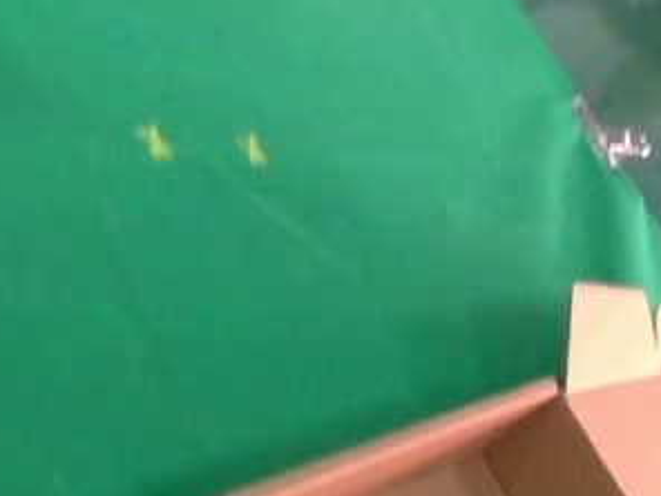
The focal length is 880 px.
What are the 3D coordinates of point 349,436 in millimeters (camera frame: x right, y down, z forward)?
(7, 72, 334)

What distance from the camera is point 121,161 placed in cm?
35.2

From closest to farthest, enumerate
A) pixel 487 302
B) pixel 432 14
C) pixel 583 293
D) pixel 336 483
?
pixel 336 483, pixel 583 293, pixel 487 302, pixel 432 14

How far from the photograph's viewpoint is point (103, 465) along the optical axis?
0.269m

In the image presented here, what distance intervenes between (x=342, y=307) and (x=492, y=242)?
0.447 feet

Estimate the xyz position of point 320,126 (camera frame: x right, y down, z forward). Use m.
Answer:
(-0.005, -0.062, 0.448)

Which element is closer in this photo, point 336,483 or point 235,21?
point 336,483

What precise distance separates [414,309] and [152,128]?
14.1 centimetres

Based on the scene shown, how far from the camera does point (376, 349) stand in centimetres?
37.3

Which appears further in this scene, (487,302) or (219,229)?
(487,302)

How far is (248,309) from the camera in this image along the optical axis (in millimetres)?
343

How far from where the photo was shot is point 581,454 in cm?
33.6

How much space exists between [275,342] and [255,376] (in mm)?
20

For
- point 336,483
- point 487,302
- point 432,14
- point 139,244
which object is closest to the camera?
point 336,483

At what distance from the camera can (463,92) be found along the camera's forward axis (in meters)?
0.567

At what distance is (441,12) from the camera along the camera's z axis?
621 millimetres

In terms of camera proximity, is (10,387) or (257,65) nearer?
(10,387)

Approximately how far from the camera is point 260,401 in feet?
1.047

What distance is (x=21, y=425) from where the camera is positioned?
0.262m

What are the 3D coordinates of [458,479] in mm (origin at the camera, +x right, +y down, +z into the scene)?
(52, 94, 352)

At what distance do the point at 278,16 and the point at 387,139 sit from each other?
9.2cm

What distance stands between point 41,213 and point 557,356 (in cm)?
26.8

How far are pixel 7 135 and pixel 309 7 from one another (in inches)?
9.34
